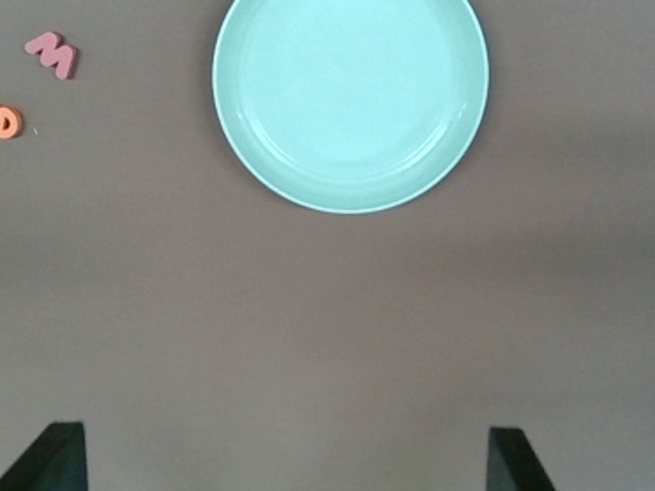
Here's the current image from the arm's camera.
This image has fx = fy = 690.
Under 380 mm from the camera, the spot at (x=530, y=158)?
no
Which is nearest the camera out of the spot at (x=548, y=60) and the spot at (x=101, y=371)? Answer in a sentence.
Checking the spot at (x=548, y=60) against the spot at (x=101, y=371), the one with less depth is the spot at (x=548, y=60).
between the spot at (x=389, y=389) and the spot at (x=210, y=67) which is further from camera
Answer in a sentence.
Of the pair the spot at (x=389, y=389) and the spot at (x=210, y=67), the one farther out is the spot at (x=389, y=389).
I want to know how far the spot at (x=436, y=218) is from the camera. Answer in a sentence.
The camera depth at the spot at (x=436, y=218) is 550 mm.
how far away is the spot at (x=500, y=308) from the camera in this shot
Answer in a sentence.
The z-distance from the camera to the spot at (x=500, y=308) is 581 mm.
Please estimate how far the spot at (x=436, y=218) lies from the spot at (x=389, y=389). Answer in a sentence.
Between the spot at (x=436, y=218) and the spot at (x=389, y=389), the distance is 164 mm.
